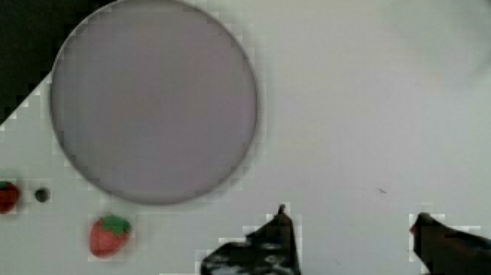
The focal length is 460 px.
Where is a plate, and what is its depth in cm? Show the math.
Location: (152, 98)
Edges: (50, 115), (257, 85)
Size in the image = √((257 - 50)² + (115 - 85)²) = 209 px
True size ≈ 23.9 cm
Depth = focal length · true size / size in the image = 460 · 23.9 / 209 = 52.6 cm
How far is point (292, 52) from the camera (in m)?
0.560
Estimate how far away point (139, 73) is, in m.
0.525
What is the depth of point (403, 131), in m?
0.561
